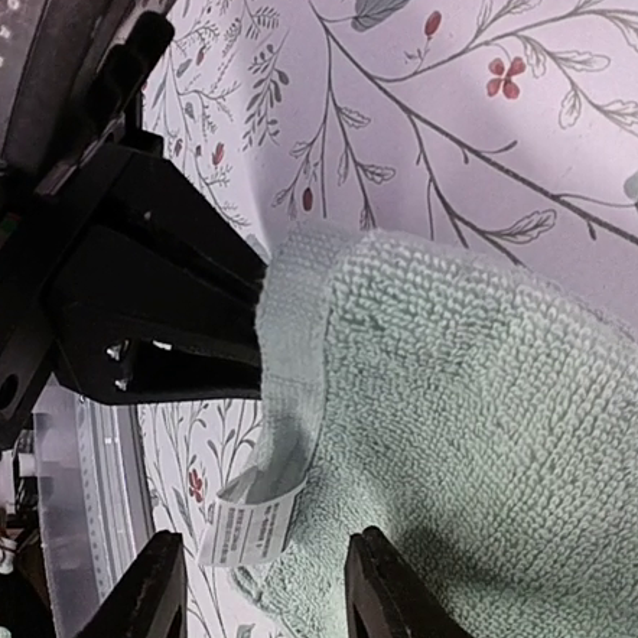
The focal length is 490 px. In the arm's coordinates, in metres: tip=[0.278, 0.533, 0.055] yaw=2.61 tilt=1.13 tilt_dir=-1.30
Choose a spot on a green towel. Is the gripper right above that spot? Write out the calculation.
Green towel: at (527, 446)
Where the gripper would land: (403, 517)
Gap right in the image ≈ 0.048 m
Gap up in the image ≈ 0.021 m
Image right, in the arm's axes = (cos(yaw), sin(yaw)) = (cos(2.61), sin(2.61)) = (-0.862, 0.507)
Image up, in the arm's axes = (-sin(yaw), cos(yaw)) = (-0.507, -0.862)
Move = gap right × image right + gap up × image up = 0.048 × (-0.862, 0.507) + 0.021 × (-0.507, -0.862) = (-0.052, 0.006) m
Goal = tip + move = (0.278, 0.533) + (-0.052, 0.006) = (0.226, 0.539) m
Length of the move = √((-0.052)² + 0.006²) = 0.052 m
Lined up (within 0.02 m)? 0.052 ≥ 0.02, so no
